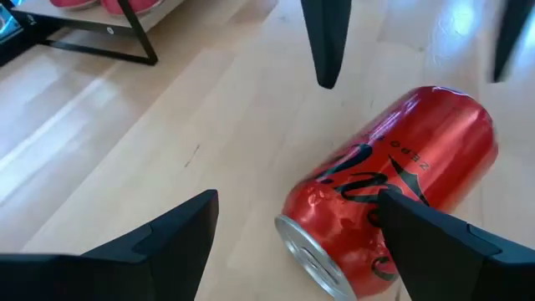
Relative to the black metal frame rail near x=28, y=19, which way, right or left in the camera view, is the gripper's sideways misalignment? right
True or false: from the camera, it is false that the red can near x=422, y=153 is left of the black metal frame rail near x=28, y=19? true
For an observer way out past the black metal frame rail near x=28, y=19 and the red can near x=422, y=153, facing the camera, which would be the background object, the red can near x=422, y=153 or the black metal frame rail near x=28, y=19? the red can
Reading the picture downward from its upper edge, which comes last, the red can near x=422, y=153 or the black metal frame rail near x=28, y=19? the red can
